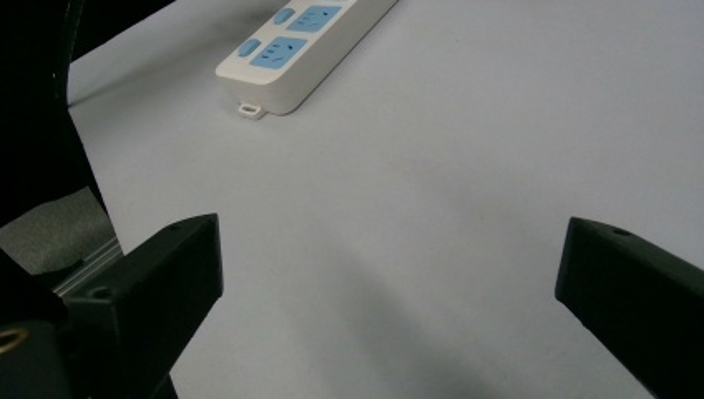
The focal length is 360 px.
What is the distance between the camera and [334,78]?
10.48 inches

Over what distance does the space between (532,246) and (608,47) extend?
136 mm

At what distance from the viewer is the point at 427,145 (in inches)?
7.87

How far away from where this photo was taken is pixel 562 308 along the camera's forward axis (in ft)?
0.435

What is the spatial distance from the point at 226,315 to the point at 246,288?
0.050 ft

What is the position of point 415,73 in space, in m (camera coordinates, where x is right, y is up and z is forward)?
(0.043, 0.083, 0.240)

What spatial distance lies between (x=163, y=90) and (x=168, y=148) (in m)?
0.098

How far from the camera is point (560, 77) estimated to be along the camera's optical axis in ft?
0.655

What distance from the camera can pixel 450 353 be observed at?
5.34 inches

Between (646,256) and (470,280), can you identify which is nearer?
(646,256)

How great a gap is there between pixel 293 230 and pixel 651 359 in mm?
154

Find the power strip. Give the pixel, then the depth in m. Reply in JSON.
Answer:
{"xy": [308, 45], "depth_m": 0.246}

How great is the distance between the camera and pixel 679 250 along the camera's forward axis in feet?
0.433

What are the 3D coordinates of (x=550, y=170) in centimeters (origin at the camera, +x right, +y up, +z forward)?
(9.3, 1.3, 16.7)

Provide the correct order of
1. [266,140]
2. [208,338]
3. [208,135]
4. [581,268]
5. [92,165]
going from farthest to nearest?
[92,165] → [208,135] → [266,140] → [208,338] → [581,268]

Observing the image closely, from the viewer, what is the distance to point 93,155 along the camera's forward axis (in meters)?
0.309

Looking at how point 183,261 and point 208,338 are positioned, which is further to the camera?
point 208,338

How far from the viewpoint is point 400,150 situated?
204 mm
